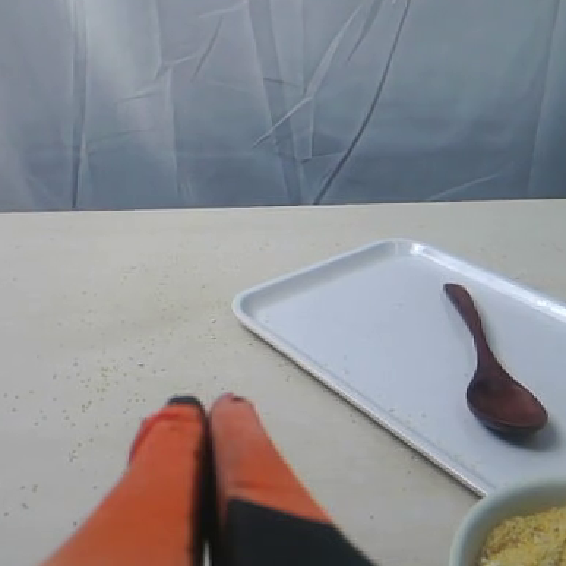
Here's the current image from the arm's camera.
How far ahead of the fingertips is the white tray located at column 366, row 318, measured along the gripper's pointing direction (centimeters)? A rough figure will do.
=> 38 cm more.
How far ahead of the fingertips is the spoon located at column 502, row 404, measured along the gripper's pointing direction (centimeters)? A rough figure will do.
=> 26 cm more.
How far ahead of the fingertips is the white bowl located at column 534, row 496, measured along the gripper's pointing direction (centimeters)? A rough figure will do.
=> 17 cm more.
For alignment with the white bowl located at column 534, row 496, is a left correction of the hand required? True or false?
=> false
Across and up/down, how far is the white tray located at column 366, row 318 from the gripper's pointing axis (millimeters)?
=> The gripper should go 120 mm to the right and 159 mm down.
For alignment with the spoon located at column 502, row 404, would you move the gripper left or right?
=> Right, no doubt.
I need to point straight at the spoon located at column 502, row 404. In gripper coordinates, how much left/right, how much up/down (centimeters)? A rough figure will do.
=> In the end effector's frame, pointing the fingers straight at the spoon located at column 502, row 404 calls for a shift of 17 cm to the right and 16 cm down.
